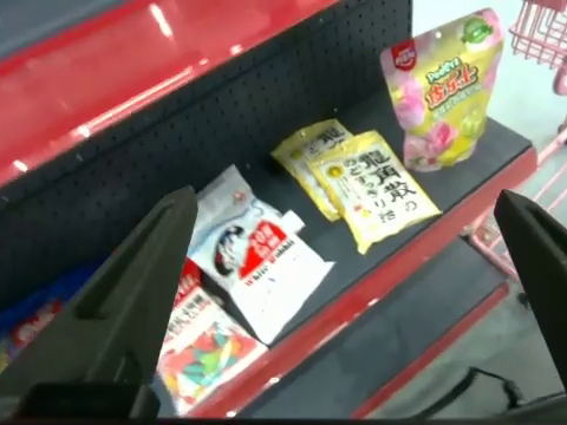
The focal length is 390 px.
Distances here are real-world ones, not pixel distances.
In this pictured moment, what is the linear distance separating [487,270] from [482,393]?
28.6cm

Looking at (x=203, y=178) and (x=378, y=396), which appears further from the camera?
(x=378, y=396)

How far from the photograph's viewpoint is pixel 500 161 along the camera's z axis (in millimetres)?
568

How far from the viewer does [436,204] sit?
21.68 inches

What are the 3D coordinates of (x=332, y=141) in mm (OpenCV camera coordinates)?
(83, -119, 642)

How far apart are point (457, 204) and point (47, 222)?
57.4 cm

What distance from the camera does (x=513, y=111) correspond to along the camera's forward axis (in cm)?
124.0

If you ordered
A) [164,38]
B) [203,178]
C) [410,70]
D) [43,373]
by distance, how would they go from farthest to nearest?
[203,178], [410,70], [164,38], [43,373]

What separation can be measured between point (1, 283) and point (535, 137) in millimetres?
1387

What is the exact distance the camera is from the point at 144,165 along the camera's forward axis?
0.575 metres

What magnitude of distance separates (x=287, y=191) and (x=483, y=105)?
0.322 m

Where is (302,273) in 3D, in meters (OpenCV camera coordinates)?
(0.027, 0.082, 0.518)

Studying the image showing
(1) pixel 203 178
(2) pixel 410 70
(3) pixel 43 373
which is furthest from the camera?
(1) pixel 203 178

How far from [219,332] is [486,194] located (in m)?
0.436

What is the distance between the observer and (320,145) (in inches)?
25.32

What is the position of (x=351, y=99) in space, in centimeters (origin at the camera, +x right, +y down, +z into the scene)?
(12.7, -20.8, 70.7)

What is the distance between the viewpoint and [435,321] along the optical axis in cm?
84.6

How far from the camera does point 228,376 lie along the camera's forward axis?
477mm

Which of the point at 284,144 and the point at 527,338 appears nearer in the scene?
the point at 284,144

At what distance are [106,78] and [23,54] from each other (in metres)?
0.030

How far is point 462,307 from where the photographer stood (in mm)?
850

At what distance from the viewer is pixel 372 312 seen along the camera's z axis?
88.4 centimetres

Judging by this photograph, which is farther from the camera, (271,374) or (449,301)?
(449,301)
